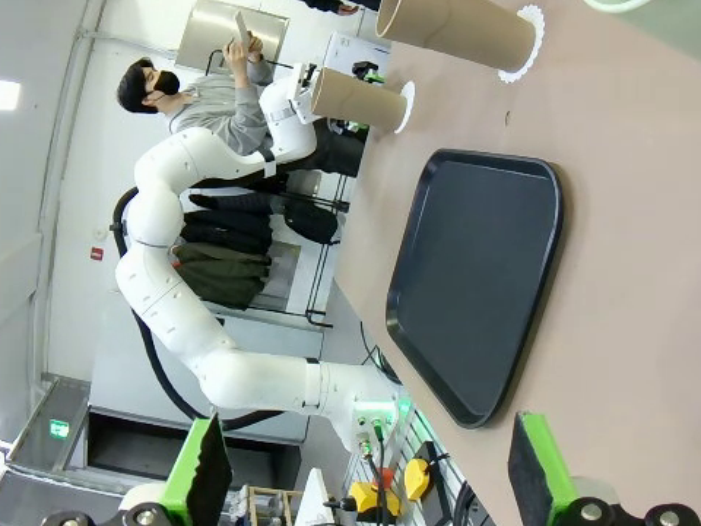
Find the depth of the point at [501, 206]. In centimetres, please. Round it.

53

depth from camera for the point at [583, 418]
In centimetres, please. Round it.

35

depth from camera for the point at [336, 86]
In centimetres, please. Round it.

90

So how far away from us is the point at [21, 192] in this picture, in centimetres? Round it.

320

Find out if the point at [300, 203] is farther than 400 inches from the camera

No.

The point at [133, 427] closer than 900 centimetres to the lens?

Yes.

